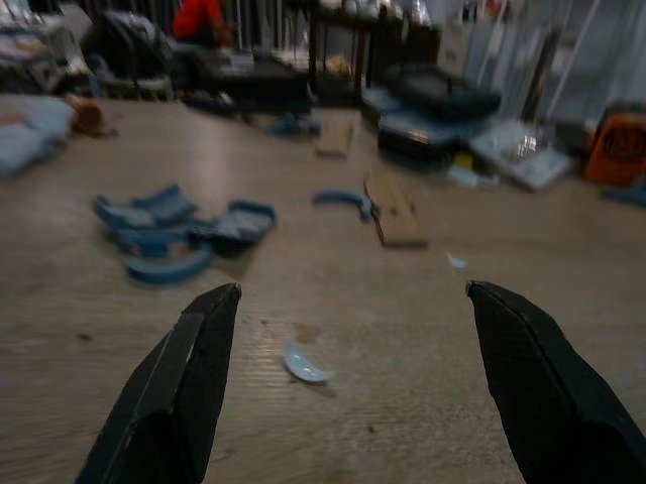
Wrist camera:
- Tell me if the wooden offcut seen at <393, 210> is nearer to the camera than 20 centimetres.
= no
